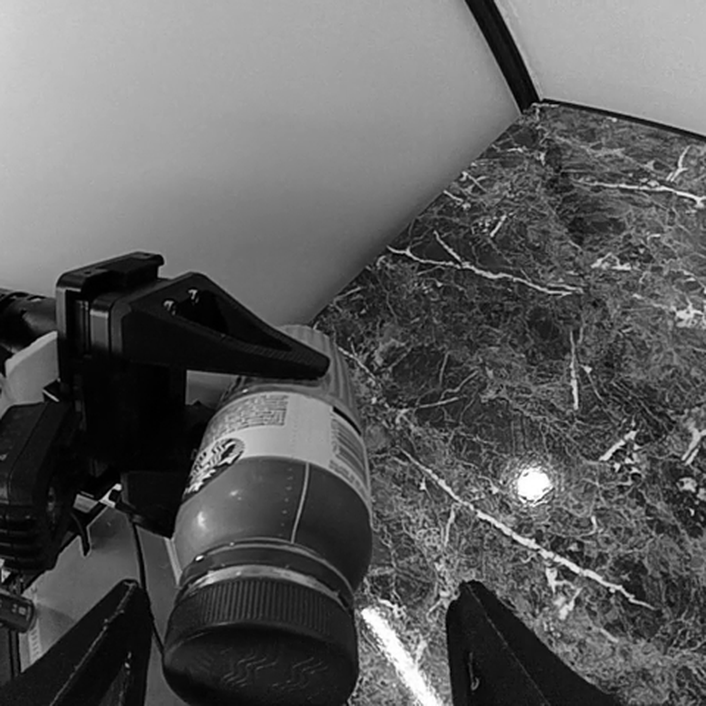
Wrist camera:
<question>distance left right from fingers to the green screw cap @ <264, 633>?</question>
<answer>Left: 0.7 centimetres</answer>
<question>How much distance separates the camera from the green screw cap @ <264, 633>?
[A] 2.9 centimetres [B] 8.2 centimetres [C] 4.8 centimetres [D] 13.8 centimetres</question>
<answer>B</answer>
